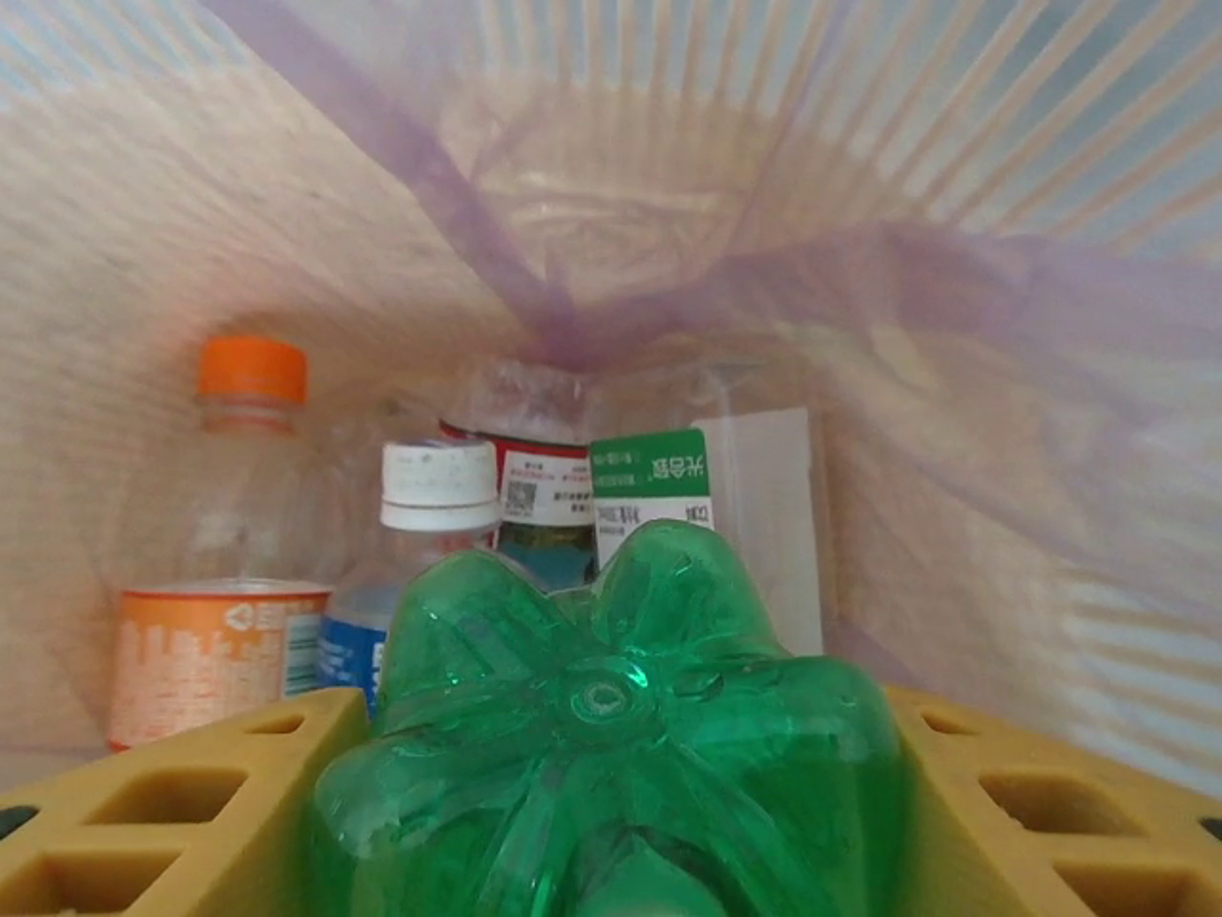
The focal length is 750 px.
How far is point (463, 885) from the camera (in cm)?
6.2
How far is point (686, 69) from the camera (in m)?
0.119
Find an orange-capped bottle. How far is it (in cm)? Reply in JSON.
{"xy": [231, 549], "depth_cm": 20.4}
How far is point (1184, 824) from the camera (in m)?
0.062
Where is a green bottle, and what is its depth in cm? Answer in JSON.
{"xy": [608, 749], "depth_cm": 6.9}
